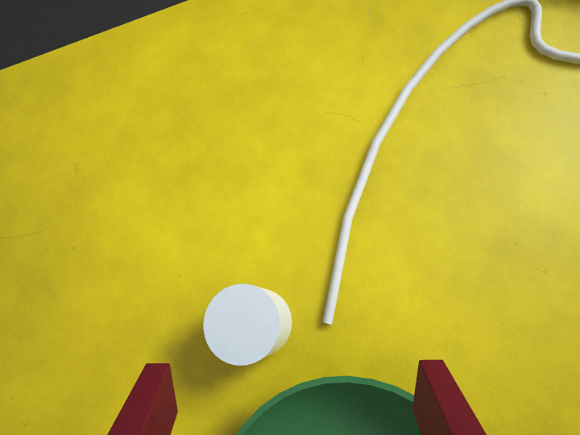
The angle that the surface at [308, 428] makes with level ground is 28 degrees.
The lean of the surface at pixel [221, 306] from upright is 90 degrees.
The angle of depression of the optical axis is 73 degrees.
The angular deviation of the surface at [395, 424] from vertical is 54 degrees.
